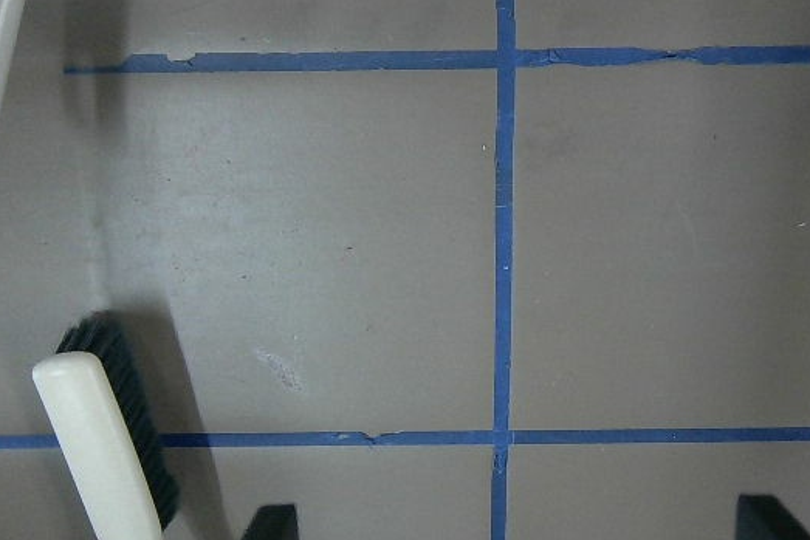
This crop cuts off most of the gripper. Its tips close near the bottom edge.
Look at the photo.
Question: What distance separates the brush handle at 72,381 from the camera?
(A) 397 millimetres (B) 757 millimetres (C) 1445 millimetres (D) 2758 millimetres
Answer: (A)

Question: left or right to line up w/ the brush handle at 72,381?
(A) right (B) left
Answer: (B)

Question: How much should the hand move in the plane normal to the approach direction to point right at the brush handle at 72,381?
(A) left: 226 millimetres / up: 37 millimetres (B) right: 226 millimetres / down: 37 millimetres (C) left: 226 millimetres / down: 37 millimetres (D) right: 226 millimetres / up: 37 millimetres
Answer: (C)

